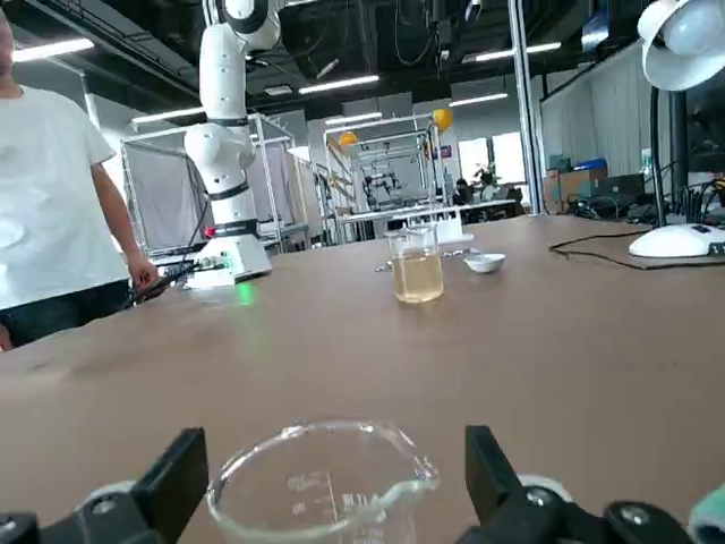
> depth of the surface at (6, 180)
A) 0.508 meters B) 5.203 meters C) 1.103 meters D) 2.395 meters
C
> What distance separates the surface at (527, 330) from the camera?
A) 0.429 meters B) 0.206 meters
A
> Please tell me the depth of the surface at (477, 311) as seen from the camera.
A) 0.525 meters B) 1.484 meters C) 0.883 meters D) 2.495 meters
A
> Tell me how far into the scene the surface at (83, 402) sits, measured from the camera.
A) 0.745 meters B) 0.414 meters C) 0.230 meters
B
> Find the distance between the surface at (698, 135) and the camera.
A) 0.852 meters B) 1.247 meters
B
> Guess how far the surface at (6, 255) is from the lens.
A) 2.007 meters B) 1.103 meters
B
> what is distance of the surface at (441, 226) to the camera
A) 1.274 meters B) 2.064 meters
A
